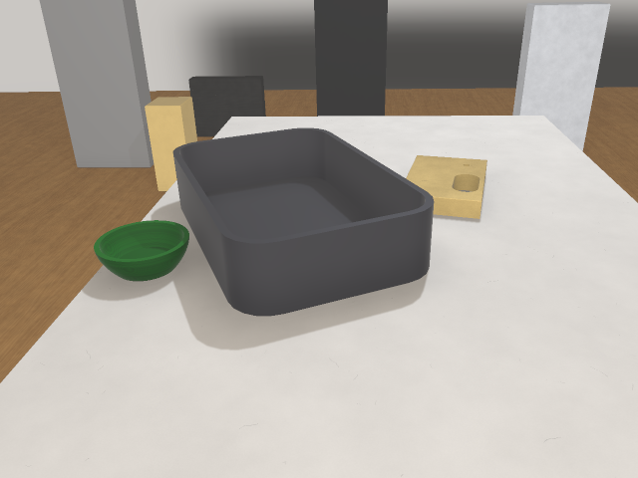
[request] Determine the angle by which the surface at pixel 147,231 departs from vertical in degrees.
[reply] 20°
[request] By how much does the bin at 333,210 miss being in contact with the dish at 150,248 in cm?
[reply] 1.1 cm
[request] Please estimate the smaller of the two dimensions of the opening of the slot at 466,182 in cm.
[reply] 2.7 cm
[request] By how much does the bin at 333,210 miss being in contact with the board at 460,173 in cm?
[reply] 2.9 cm
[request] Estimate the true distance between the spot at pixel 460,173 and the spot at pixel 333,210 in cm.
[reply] 15.5 cm
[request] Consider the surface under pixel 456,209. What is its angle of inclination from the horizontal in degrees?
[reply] 90°
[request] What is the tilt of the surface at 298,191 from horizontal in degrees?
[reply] 0°
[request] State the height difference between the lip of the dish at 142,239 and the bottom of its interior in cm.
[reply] 2.1 cm
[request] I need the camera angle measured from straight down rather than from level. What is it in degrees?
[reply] 63°
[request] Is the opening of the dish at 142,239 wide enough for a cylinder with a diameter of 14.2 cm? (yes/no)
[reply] no
